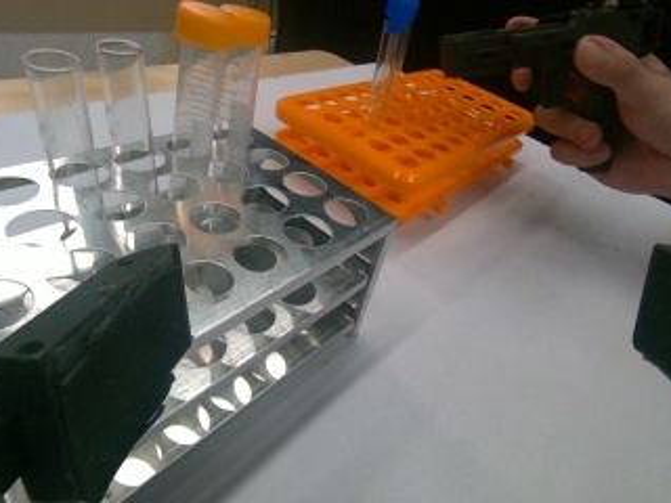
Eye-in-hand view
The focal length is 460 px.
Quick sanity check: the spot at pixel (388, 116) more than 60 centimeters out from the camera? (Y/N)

N

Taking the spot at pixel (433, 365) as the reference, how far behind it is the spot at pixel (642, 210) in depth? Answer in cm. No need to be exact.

20 centimeters

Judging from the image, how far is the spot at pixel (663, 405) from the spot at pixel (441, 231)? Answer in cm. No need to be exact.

17 centimeters

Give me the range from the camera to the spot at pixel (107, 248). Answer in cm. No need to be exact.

14 centimeters

